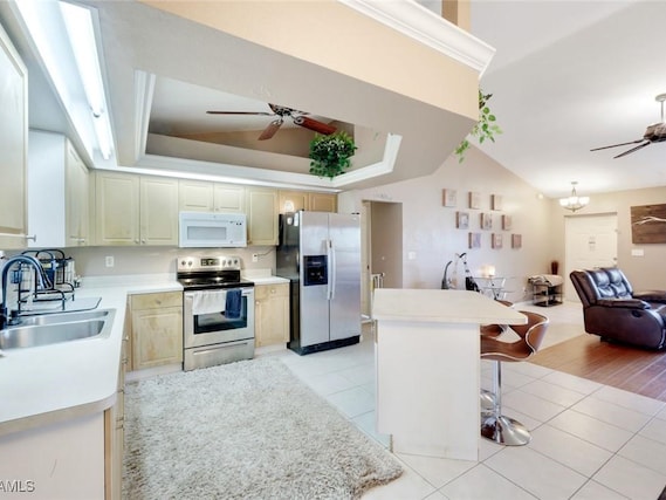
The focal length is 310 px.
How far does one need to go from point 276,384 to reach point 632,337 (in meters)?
4.55

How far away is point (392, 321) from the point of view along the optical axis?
6.96 feet

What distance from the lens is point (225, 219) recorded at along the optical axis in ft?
12.2

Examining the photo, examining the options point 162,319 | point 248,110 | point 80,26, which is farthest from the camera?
point 248,110

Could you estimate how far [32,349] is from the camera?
1446 mm

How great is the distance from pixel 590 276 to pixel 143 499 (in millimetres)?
5614

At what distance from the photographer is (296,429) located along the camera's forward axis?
2308mm

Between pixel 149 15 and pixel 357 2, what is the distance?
87 centimetres

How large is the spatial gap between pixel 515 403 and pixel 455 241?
364 cm

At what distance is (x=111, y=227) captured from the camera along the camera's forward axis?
3.19 m

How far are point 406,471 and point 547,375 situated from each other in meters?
2.30

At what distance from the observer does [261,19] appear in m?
1.22

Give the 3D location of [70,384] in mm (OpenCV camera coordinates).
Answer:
(-920, 472, 1085)

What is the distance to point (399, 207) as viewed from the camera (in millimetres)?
5333

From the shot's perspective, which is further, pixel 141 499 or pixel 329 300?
pixel 329 300

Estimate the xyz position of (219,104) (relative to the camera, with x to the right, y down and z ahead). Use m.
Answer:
(-1.26, -1.61, 3.45)

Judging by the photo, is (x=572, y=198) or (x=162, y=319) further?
(x=572, y=198)

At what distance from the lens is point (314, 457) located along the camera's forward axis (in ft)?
6.57

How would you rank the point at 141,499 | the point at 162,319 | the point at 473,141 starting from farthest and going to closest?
the point at 473,141, the point at 162,319, the point at 141,499

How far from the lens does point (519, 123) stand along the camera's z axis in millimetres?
5266

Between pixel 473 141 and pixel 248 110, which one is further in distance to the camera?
pixel 473 141

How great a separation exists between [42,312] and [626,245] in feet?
30.8

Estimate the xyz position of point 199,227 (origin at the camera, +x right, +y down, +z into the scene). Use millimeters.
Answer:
(-1544, -258, 3598)
